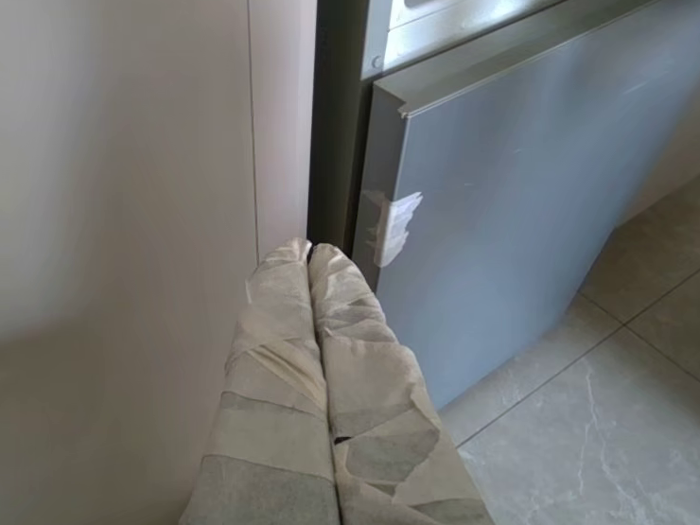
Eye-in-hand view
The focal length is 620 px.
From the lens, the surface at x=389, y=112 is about 57.8 cm away.
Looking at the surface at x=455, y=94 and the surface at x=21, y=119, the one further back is the surface at x=455, y=94.
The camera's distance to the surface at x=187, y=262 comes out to 61.0 cm.
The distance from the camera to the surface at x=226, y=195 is 58.7 cm.
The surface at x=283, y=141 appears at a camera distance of 59.8 cm.
